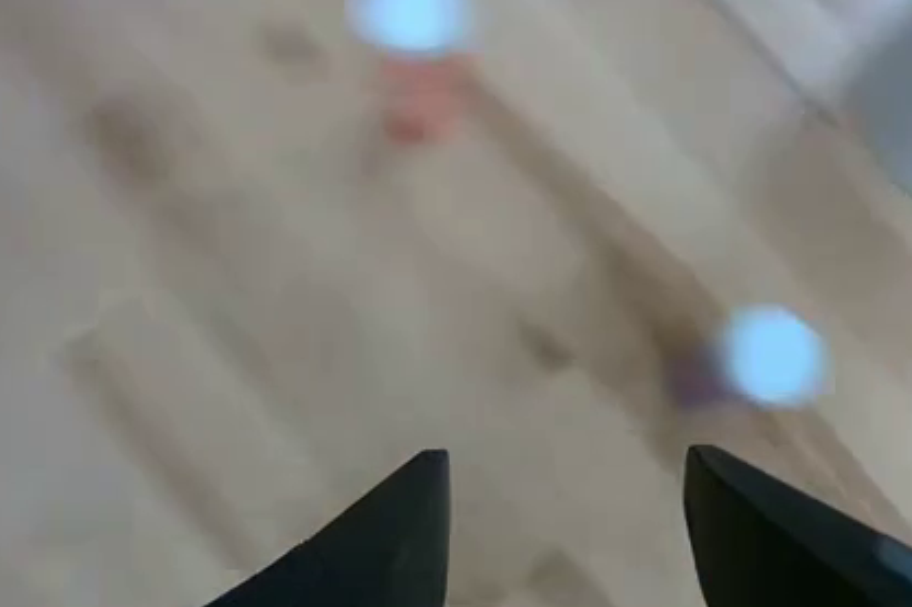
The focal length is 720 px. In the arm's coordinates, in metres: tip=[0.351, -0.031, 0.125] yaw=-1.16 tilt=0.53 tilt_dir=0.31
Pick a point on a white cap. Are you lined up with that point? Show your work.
White cap: pixel (770, 345)
Where the gripper would land: (525, 485)
Offset right in the picture: about 0.063 m
Offset up in the picture: about 0.038 m
Picture right, in the arm's axes = (cos(yaw), sin(yaw)) = (cos(-1.16), sin(-1.16)) = (0.399, -0.917)
Picture up, in the arm's axes = (-sin(yaw), cos(yaw)) = (0.917, 0.399)
Move = offset right * picture right + offset up * picture up = 0.063 * (0.399, -0.917) + 0.038 * (0.917, 0.399) = (0.060, -0.043) m
Target = tip + move = (0.351, -0.031) + (0.060, -0.043) = (0.411, -0.074) m
Distance to move = sqrt(0.060^2 + (-0.043)^2) = 0.074 m
Lined up (within 0.02 m)? 0.074 >= 0.02, so no
